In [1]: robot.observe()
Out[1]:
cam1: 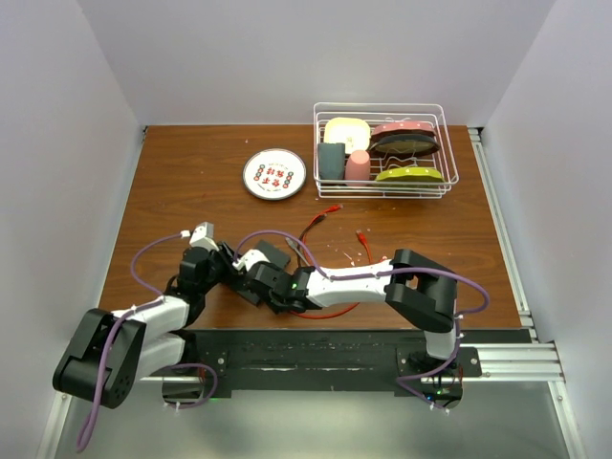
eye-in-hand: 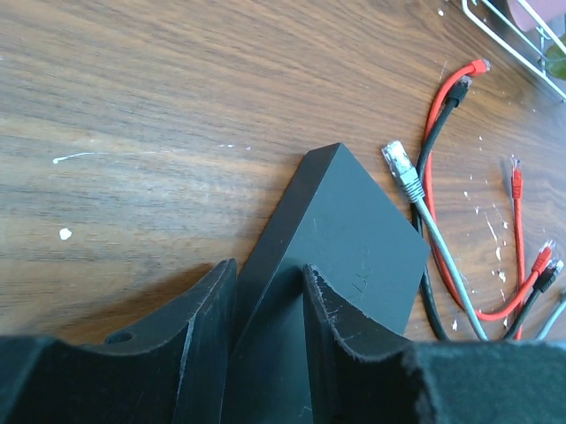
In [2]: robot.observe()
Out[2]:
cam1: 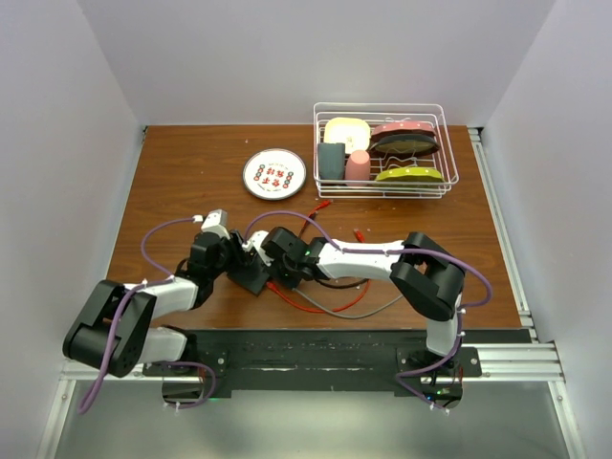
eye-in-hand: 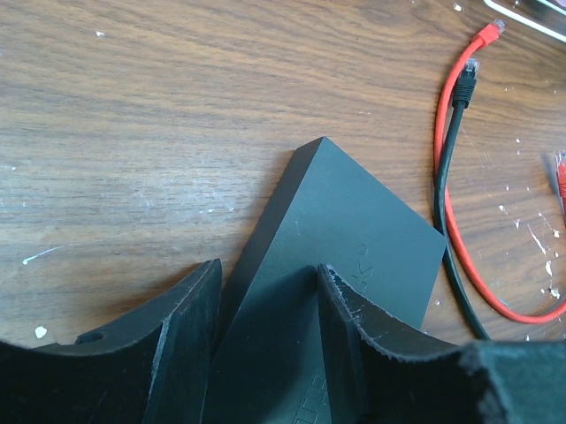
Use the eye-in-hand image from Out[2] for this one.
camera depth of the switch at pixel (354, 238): 0.156 meters
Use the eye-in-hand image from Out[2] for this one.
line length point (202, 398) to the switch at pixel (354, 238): 0.088 meters
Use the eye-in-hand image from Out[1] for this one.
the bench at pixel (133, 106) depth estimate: 0.136 meters
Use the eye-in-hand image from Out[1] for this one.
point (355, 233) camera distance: 0.173 meters
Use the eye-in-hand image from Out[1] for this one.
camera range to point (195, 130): 0.152 meters
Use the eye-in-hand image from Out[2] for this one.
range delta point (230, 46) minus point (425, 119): -0.068 meters
